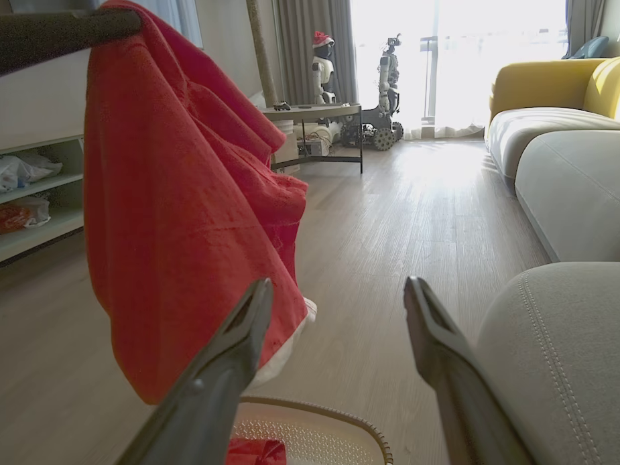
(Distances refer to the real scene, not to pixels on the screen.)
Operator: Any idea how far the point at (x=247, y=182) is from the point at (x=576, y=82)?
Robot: About 2.961 meters
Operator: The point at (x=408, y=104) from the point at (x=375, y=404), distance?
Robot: About 3.715 meters
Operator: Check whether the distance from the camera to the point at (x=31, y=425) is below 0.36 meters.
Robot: Nope
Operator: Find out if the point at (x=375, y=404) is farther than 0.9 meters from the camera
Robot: Nope
